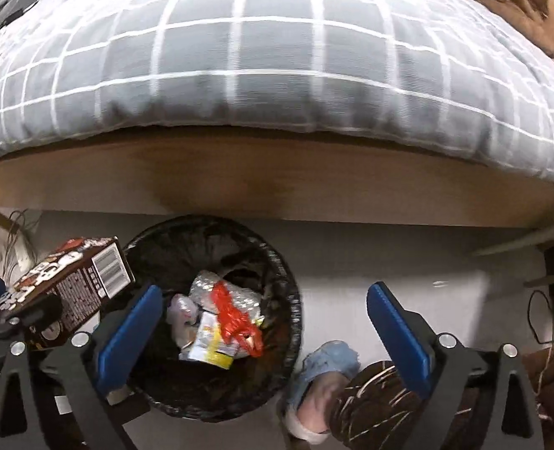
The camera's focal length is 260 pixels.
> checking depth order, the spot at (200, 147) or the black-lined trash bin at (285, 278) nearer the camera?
The spot at (200, 147) is in front.
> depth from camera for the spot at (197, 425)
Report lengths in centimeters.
Somewhere near 44.2 cm.
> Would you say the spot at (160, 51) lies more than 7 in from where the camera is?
no
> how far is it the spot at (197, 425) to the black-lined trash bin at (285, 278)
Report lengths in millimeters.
It comes to 456 mm.
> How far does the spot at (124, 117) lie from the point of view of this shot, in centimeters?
The camera is 14.2 cm from the spot at (124, 117).
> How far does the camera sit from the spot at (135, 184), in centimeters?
It's roughly 26.9 cm from the lens.
